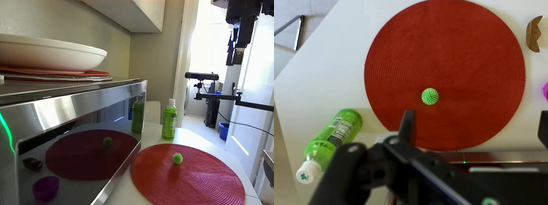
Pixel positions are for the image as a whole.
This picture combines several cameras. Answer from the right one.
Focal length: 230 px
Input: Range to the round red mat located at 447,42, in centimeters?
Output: 50.9 centimeters
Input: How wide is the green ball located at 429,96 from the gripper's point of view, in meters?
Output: 0.039 meters
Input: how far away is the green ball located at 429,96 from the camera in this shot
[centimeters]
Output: 51.4 centimeters
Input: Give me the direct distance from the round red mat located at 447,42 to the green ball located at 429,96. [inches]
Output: 5.0 inches
